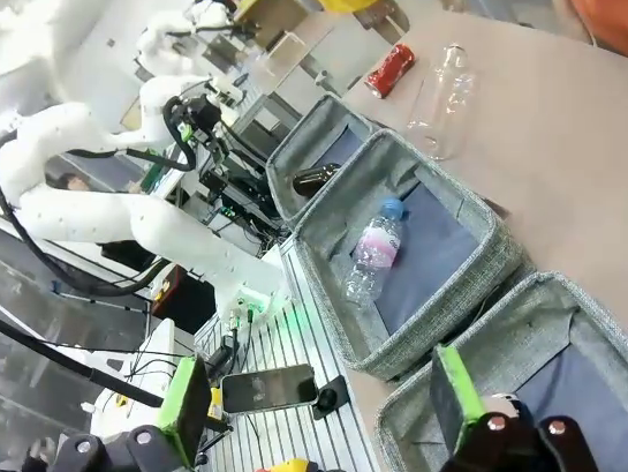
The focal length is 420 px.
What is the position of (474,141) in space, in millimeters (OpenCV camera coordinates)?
(240, -143, 587)

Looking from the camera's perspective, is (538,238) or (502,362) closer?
(502,362)

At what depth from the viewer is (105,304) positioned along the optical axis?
12.023ft

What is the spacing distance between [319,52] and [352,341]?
6.260 ft

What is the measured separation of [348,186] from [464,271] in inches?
11.06

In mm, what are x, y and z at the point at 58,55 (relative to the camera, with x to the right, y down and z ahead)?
(-2833, -2035, 3756)

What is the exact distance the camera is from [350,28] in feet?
6.950

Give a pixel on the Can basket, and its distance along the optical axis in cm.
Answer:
[550, 314], 34.5 cm

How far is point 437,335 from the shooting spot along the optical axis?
1.329 ft

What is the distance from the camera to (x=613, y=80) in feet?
1.422

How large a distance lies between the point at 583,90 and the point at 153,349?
115.2cm

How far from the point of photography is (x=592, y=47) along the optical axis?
484mm

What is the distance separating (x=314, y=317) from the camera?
2.878 feet

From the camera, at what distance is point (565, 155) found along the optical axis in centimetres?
44.9

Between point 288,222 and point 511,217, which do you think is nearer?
point 511,217

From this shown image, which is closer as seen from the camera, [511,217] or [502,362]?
[502,362]

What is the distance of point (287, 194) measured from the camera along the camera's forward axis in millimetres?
848

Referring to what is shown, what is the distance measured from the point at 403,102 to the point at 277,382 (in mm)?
581
